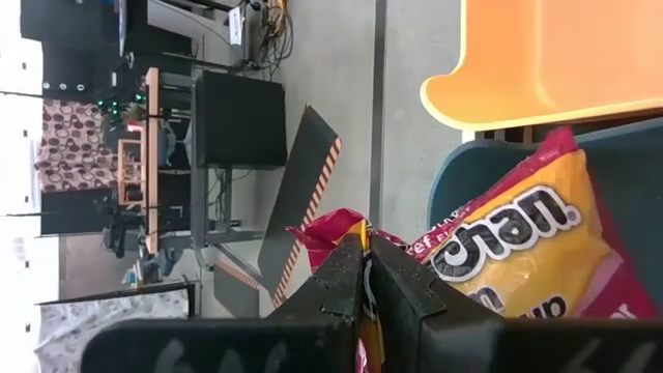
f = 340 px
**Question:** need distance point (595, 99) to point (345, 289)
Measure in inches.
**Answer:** Point (595, 99) and point (345, 289) are 6.3 in apart.

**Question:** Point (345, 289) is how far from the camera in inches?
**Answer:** Measured from the camera, point (345, 289) is 2.7 in away.

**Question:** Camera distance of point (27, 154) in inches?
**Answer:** The picture puts point (27, 154) at a depth of 142.4 in.

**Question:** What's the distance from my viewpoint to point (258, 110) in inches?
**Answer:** The camera sees point (258, 110) at a depth of 90.6 in.

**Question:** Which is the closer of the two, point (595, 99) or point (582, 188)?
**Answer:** Between point (595, 99) and point (582, 188), the lens is nearest to point (582, 188).

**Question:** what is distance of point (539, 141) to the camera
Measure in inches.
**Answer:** The depth of point (539, 141) is 4.8 in.

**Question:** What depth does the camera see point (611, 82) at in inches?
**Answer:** The distance between the camera and point (611, 82) comes out to 6.0 in.

